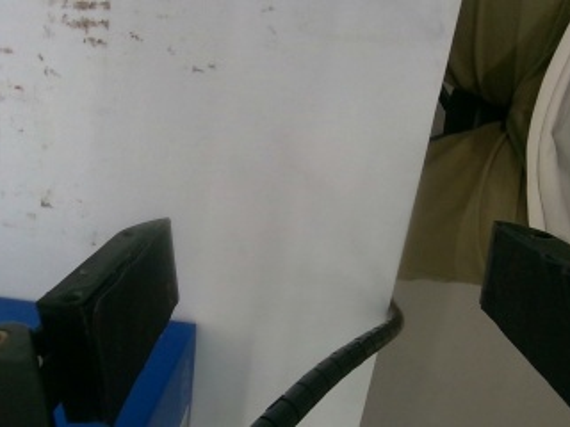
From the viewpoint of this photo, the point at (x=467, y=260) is 37.9 cm away.
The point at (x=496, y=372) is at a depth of 95.3 cm.
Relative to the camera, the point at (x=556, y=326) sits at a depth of 7.3 cm.
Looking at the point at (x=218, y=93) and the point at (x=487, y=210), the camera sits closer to the point at (x=218, y=93).
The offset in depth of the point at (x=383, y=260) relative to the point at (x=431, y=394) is -68.7 cm.
